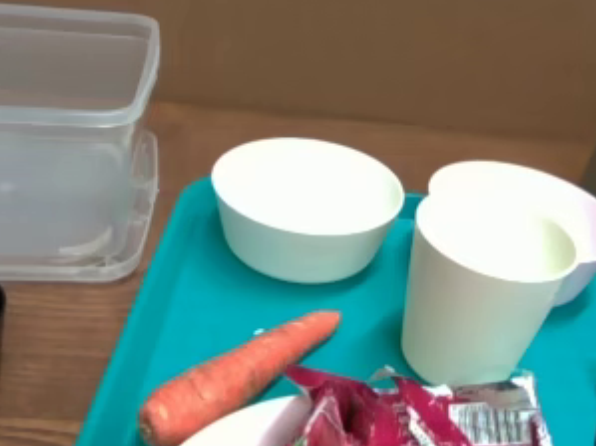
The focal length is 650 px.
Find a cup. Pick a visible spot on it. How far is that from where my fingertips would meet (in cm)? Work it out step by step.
Where the fingertips would meet: at (282, 427), depth ~ 9.5 cm
Cup: at (507, 245), depth ~ 33.3 cm
Ahead = object depth - fingertip depth = 33.3 - 9.5 = 23.8 cm
Right of the fingertips ~ 11.3 cm
Down from the fingertips ~ -1.0 cm
Straight-line distance = sqrt(ahead**2 + right**2 + down**2) = sqrt(23.8**2 + 11.3**2 + (-1.0)**2) = 26.4 cm
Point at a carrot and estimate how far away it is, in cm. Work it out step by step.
Location: (204, 395)
Edge pixels: (226, 352), (252, 395)
Size in pixels = sqrt((252 - 226)**2 + (395 - 352)**2) = 50 px
Actual size ~ 2.2 cm
Depth = focal length * actual size / size in pixels = 650 * 2.2 / 50 = 28.6 cm
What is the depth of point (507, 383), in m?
0.26
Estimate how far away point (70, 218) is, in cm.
35.7
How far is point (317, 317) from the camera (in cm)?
33.9
